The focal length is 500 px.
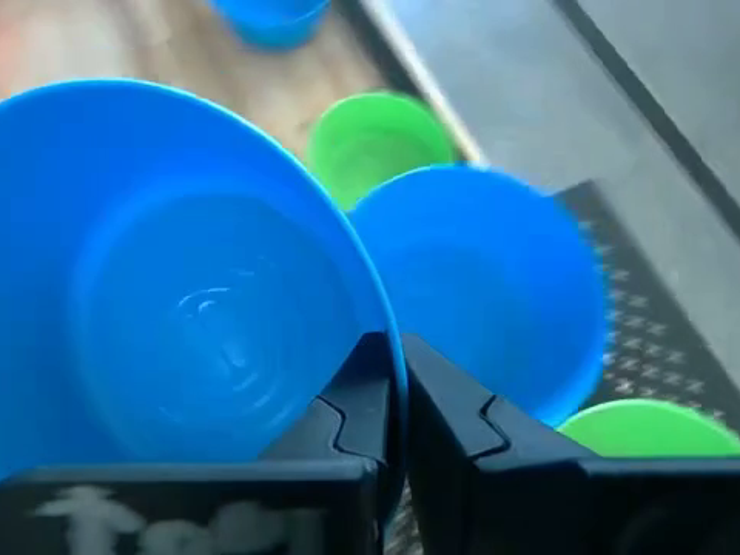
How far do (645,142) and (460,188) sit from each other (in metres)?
1.59

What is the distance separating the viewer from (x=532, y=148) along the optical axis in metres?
1.50

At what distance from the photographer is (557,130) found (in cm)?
152.9

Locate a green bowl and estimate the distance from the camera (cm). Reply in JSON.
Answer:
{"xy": [649, 429], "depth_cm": 20.7}

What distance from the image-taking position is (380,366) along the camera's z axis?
87 millimetres

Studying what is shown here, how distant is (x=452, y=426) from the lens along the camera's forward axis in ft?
0.22

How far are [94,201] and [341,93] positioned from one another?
37.5 cm

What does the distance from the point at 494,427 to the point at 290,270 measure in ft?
0.28

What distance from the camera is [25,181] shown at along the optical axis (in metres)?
0.11

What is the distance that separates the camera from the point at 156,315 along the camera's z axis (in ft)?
0.47

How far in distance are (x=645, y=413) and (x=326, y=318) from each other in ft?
0.47

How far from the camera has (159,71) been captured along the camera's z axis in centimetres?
45.7

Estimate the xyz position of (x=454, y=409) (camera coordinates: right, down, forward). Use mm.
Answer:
(12, 19, 71)

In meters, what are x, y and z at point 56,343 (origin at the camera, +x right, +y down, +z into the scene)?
(-0.089, 0.019, 0.139)

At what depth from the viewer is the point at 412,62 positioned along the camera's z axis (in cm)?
47.0

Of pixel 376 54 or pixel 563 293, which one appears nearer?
pixel 563 293

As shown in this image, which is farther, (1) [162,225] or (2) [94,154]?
(1) [162,225]

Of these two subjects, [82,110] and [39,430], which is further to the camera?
[39,430]
